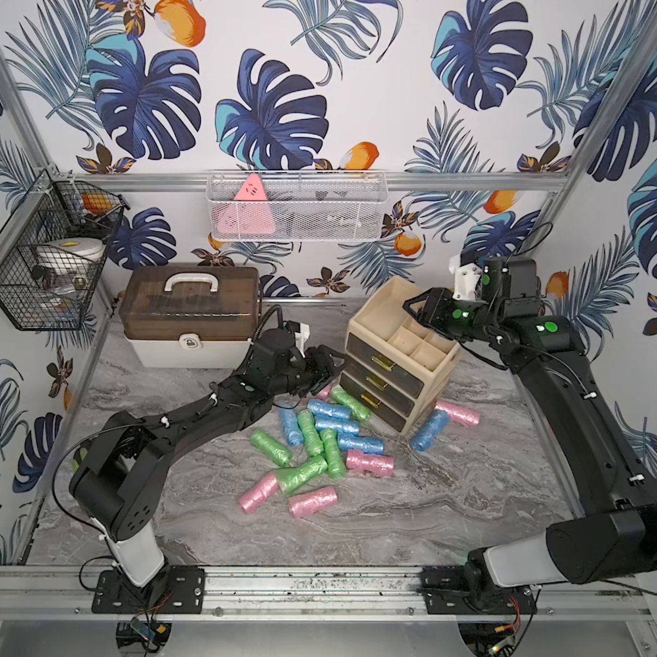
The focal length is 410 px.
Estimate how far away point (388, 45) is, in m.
0.761
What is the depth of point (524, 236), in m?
1.090
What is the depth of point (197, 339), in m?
0.960
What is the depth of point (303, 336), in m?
0.812
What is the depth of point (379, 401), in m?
0.934
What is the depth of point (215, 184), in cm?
93.6
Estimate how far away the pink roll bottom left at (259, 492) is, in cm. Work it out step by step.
Endpoints: (242, 510), (276, 475)
Actual size ~ 9.9 cm
Apparent size = sqrt((276 - 242)**2 + (510 - 475)**2) = 49 px
Distance = focal length * actual size / apparent size = 410 * 9.9 / 49 = 82.8 cm
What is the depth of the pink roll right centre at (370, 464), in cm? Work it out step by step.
Endpoints: (345, 459), (394, 468)
Actual size ~ 10.7 cm
Apparent size = sqrt((394 - 345)**2 + (468 - 459)**2) = 50 px
Distance = focal length * actual size / apparent size = 410 * 10.7 / 50 = 87.7 cm
